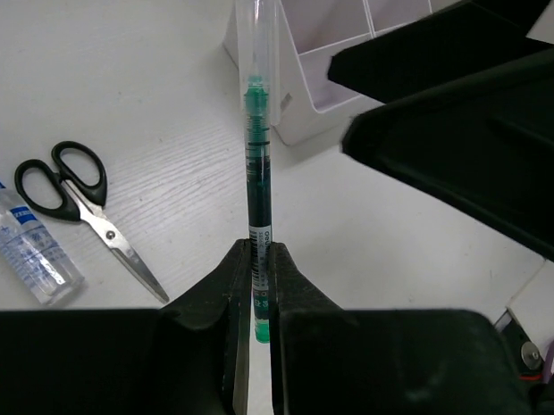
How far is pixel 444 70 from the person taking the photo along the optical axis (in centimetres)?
16.4

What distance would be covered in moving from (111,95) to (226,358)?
0.325m

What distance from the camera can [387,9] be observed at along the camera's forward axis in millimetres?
409

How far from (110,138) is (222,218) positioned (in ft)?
0.402

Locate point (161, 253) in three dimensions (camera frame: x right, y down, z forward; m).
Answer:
(-0.099, 0.039, 0.298)

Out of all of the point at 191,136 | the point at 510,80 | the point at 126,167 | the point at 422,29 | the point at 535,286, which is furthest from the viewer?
the point at 535,286

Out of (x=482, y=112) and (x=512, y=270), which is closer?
(x=482, y=112)

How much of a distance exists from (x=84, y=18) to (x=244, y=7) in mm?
301

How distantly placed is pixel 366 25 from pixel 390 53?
0.201 m

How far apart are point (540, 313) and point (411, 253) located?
0.197 meters

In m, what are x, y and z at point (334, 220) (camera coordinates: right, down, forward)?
(0.060, 0.014, 0.368)

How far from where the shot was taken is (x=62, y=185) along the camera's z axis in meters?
0.281

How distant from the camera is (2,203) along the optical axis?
0.804 ft

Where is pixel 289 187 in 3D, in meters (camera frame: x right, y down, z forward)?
(0.012, -0.020, 0.360)

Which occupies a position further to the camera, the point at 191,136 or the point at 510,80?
the point at 191,136

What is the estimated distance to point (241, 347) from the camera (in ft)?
0.281

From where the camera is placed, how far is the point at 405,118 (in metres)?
0.089

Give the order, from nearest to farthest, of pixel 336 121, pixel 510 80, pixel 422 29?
1. pixel 510 80
2. pixel 422 29
3. pixel 336 121

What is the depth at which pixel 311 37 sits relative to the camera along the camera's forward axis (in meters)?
0.382

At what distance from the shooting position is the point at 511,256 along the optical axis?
44.7 centimetres

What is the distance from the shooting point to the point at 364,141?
0.305 ft

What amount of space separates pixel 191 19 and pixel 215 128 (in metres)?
0.131

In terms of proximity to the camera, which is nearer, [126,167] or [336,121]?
[126,167]
